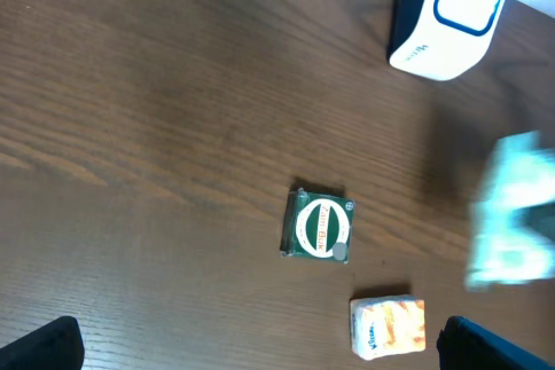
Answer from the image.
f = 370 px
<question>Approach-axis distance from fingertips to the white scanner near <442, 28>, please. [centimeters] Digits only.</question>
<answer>33</answer>
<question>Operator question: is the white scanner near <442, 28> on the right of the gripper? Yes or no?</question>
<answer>yes</answer>
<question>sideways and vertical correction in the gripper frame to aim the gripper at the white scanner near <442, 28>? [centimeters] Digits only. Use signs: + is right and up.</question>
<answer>[18, 7]</answer>
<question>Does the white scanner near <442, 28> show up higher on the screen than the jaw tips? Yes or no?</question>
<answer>yes</answer>
